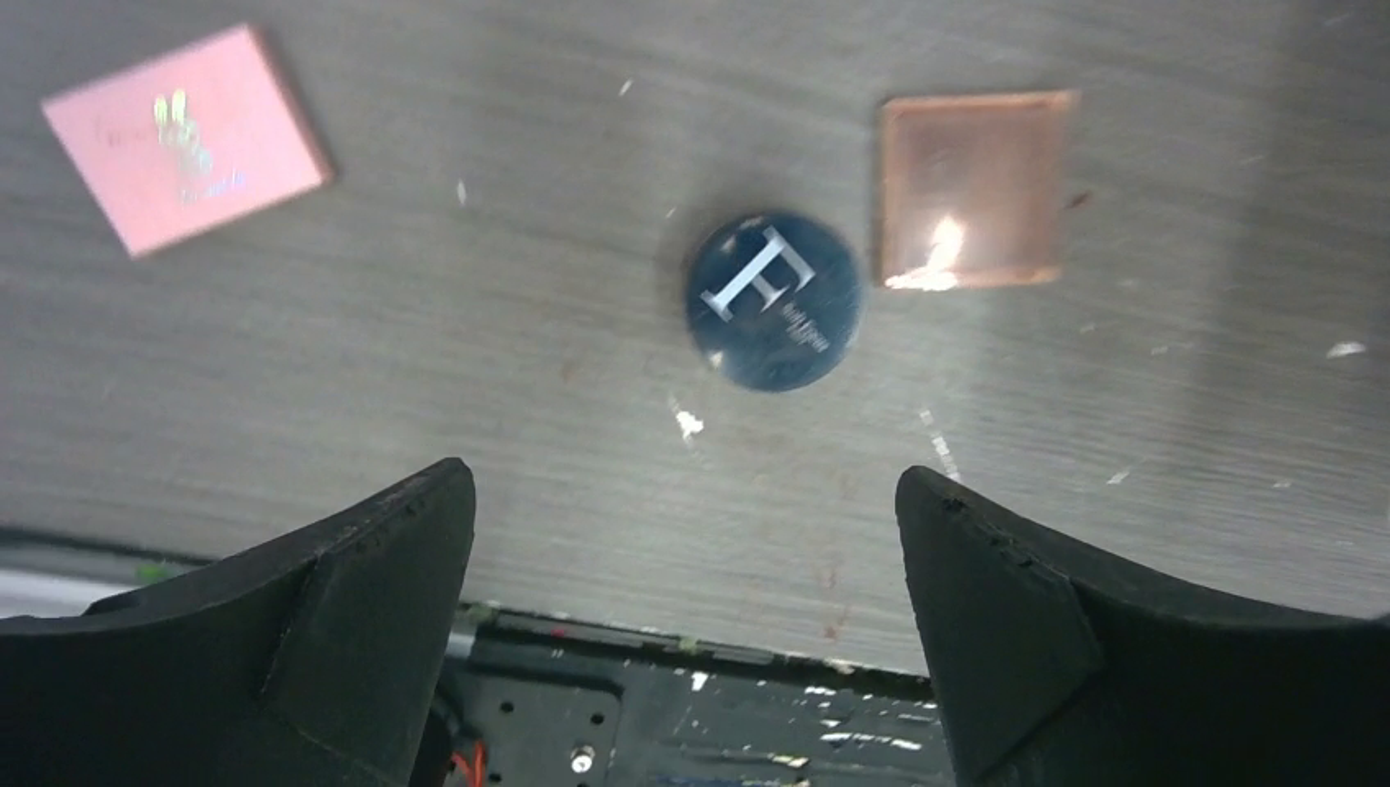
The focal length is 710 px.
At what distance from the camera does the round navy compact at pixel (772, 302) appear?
~24.7 centimeters
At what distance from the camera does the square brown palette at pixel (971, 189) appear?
~26.0 centimeters
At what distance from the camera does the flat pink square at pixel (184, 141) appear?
~23.3 centimeters
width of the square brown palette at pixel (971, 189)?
~7.2 centimeters
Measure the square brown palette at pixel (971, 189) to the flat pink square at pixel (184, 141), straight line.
~27.3 centimeters
